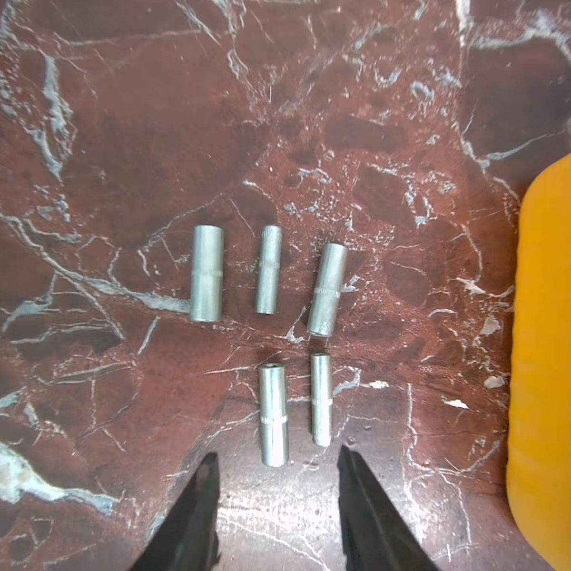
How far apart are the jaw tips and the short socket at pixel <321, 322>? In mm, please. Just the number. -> 88
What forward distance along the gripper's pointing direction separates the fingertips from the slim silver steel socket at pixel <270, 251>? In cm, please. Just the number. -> 10.4
